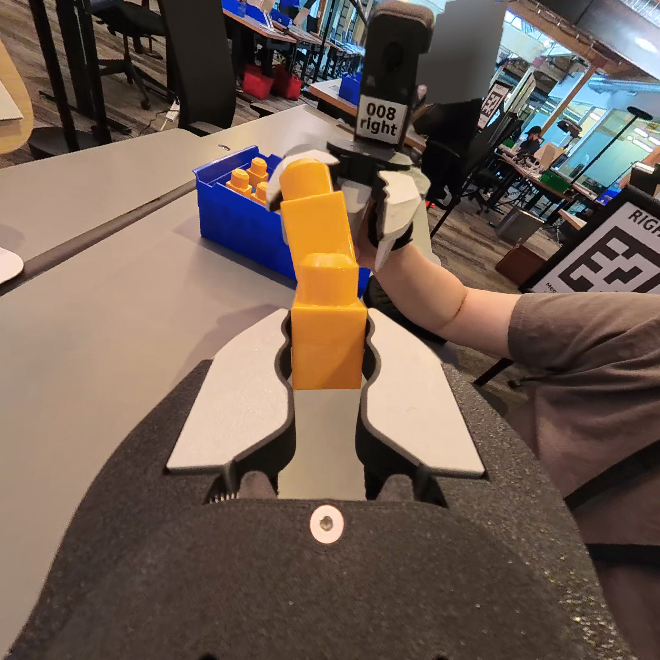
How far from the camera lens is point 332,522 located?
0.169 feet

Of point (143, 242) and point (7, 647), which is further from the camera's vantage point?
point (143, 242)

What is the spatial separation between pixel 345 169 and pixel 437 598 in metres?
0.247

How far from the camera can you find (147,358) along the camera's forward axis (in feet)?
0.967

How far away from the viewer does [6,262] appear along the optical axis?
30.0 centimetres

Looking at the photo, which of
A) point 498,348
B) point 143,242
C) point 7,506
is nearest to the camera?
point 7,506

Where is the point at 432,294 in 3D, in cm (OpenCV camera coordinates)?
(15.8, -5.5, 43.1)

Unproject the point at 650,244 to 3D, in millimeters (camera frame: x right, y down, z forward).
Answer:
(670, -179, 583)

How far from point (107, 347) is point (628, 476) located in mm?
543

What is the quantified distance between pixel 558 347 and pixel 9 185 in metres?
0.771

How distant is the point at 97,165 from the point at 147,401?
1.513 ft

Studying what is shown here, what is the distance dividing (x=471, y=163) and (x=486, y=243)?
6.436 feet

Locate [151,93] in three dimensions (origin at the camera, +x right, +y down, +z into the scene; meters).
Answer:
(-1.668, -2.208, 2.589)

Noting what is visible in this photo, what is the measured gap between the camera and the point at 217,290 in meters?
0.395

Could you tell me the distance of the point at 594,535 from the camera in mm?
282

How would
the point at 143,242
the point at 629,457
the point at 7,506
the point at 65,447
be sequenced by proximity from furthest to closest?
the point at 143,242
the point at 629,457
the point at 65,447
the point at 7,506

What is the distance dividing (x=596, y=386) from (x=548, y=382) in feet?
0.209

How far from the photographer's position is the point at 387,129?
23.5 centimetres

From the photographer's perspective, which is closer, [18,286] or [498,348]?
[18,286]

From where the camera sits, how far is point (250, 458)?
0.065 m

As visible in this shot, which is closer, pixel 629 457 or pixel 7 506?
pixel 7 506

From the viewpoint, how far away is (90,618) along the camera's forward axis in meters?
0.039

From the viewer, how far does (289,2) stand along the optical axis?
4.108 metres
